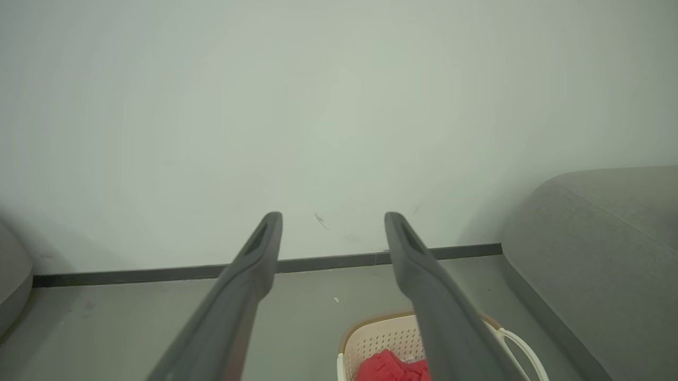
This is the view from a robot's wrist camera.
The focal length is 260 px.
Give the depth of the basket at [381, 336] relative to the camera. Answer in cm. Its depth is about 45.5 centimetres.
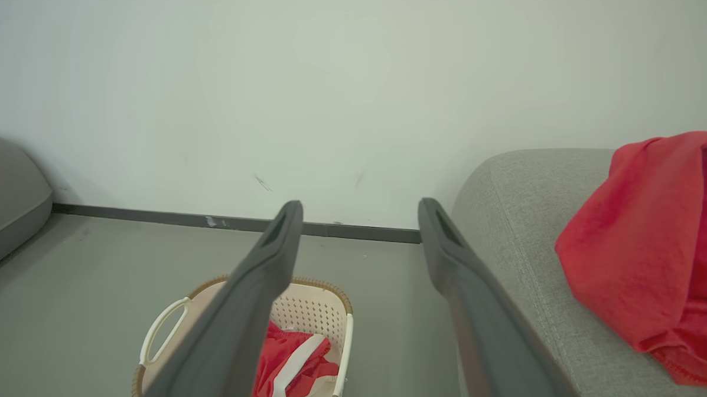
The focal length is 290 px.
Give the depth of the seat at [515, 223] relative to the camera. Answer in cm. Its depth is about 32.6 centimetres.
